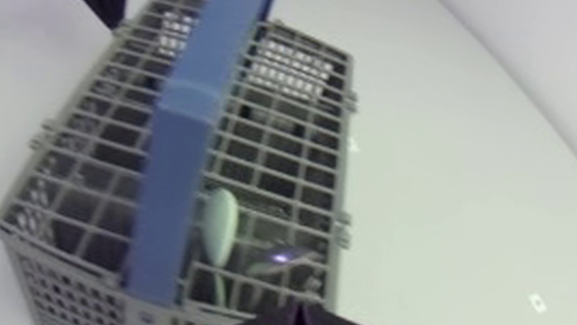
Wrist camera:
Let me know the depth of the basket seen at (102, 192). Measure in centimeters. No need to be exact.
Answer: I'd estimate 20 cm.
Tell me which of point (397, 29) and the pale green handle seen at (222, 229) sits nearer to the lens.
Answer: The pale green handle seen at (222, 229) is in front.
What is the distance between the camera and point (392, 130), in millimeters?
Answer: Looks like 501 mm.
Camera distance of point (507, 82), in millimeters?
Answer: 679 mm.
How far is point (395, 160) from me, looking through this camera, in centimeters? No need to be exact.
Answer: Roughly 47 cm.
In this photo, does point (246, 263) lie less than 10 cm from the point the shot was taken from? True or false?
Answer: false
